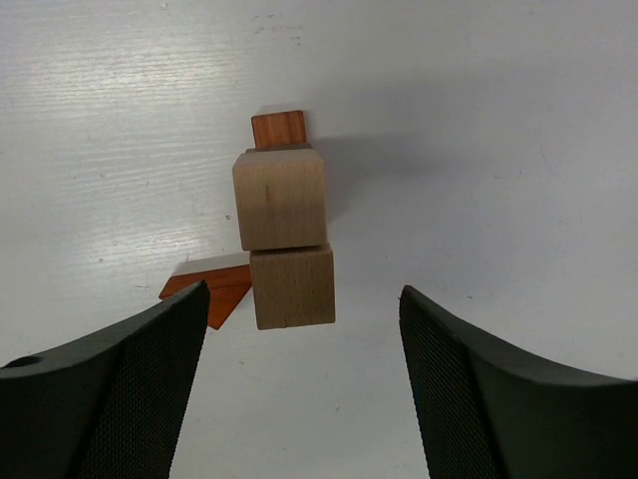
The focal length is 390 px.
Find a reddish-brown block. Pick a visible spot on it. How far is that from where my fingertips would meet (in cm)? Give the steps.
Where the fingertips would meet: at (302, 288), depth ≈ 14.9 cm
Reddish-brown block: at (278, 130), depth ≈ 22.1 cm
Forward = object depth - fingertip depth = 22.1 - 14.9 = 7.2 cm
Right of the fingertips ≈ -1.6 cm
Down from the fingertips ≈ -8.1 cm
Straight-line distance = √(forward² + right² + down²) = √(7.2² + (-1.6)² + (-8.1)²) = 11.0 cm
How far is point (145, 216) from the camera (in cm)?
24.5
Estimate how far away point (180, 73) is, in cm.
21.9
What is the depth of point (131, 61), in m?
0.21
